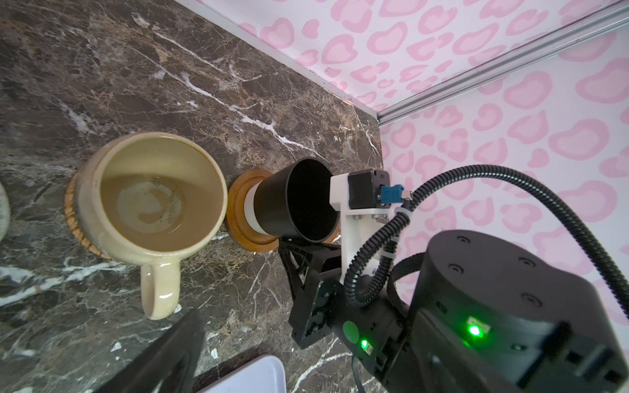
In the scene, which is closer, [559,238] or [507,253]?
[507,253]

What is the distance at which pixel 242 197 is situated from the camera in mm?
293

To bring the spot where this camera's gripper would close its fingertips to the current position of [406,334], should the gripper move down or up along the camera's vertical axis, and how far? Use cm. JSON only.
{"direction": "down", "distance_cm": 3.5}

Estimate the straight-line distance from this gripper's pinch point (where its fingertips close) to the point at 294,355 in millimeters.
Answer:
292

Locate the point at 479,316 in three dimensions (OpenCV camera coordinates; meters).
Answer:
(0.072, 0.047, 0.092)

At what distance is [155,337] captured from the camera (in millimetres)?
219

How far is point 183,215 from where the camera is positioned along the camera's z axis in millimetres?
237

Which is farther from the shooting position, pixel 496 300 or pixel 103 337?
pixel 103 337

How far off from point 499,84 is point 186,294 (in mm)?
714

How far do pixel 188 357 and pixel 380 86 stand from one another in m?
0.611

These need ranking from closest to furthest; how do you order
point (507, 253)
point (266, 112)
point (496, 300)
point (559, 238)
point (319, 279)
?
point (496, 300), point (507, 253), point (319, 279), point (266, 112), point (559, 238)

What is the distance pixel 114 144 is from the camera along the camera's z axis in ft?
0.477

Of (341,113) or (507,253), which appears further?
(341,113)

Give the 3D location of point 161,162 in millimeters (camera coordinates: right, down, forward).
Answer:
(-134, -29, 204)

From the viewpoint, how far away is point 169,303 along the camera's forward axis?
0.539ft

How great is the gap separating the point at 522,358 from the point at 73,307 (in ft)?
0.988

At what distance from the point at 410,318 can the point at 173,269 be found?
0.166m

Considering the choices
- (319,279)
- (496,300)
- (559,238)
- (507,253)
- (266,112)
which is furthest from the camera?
(559,238)

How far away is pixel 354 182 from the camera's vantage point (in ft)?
0.625

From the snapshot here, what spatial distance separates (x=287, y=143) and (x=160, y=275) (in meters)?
0.266

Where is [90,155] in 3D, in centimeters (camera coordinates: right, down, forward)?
(-20.0, -3.6, 20.4)

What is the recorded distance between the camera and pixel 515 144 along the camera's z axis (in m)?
0.480

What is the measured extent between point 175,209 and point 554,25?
2.305 ft

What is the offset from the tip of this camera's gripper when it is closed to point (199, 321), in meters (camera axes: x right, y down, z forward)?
(-0.044, -0.002, -0.002)

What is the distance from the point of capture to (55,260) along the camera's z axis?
181 mm

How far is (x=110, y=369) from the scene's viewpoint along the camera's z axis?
0.638 ft

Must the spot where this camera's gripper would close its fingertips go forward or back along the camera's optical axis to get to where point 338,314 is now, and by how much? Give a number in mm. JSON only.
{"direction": "forward", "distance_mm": 90}
